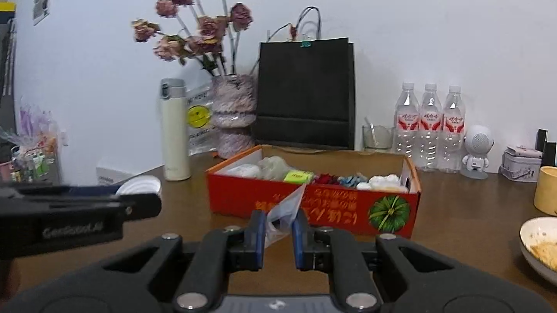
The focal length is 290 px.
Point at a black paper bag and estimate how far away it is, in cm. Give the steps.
Location: (306, 81)
Edge pixels: (257, 90), (355, 93)
Size in pixels = sqrt((355 - 257)^2 + (93 - 90)^2) = 98 px
Real size: about 25.2 cm
Distance from the camera = focal length * real size / size in pixels = 290 * 25.2 / 98 = 74.6 cm
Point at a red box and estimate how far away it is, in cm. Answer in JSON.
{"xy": [361, 212], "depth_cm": 37.8}
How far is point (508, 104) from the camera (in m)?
0.590
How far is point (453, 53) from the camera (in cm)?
62.8
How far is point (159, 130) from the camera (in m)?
1.061
